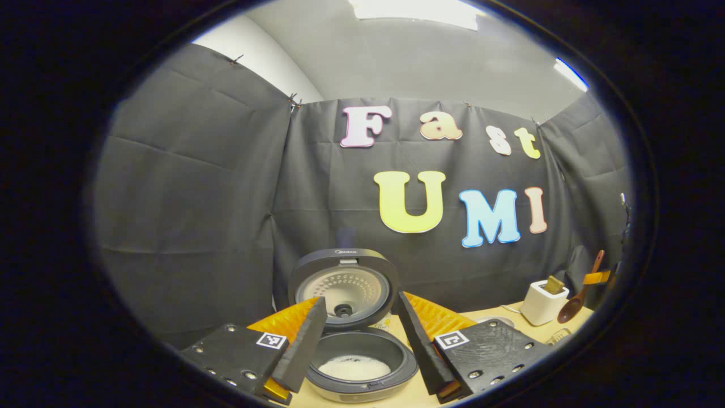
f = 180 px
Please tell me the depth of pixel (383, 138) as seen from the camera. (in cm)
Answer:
94.4 cm
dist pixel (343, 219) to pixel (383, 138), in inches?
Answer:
21.6 in
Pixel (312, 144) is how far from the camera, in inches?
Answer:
38.3 in
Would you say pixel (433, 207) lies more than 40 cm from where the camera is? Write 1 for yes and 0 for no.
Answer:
1
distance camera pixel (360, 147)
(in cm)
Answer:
94.0 cm
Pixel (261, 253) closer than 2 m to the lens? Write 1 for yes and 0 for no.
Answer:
1
